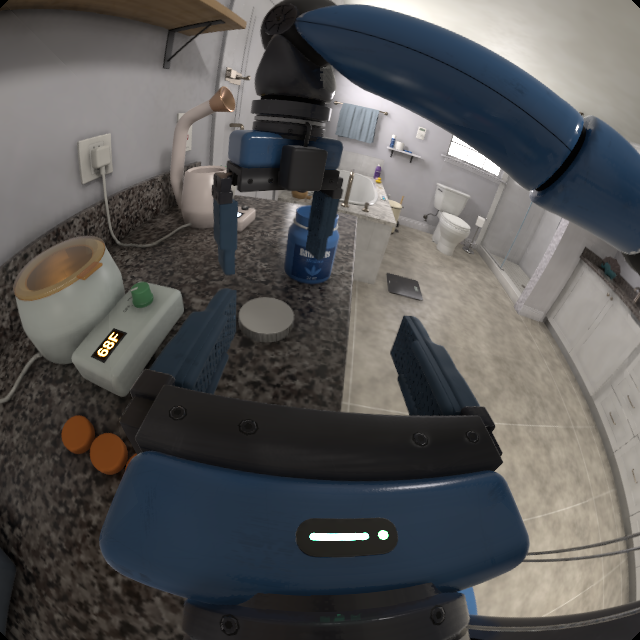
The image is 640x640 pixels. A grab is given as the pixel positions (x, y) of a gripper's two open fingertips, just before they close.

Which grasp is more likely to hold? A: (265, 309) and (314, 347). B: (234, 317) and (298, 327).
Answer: B

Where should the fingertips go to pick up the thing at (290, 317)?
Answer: [[231, 319], [300, 322]]

